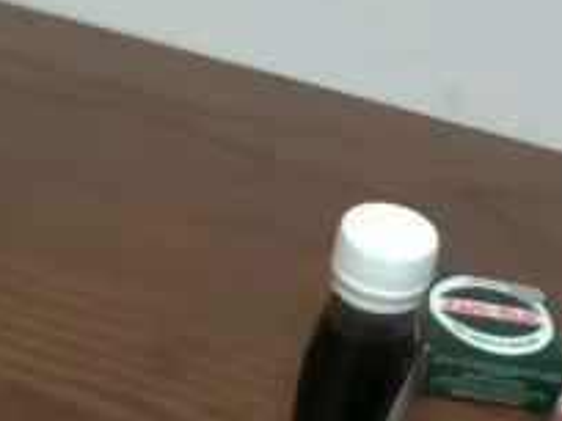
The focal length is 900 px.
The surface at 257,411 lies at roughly 35.0 cm from the camera.
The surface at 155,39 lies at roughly 66.4 cm from the camera.
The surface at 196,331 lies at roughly 38.9 cm from the camera.
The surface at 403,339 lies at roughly 26.3 cm from the camera.
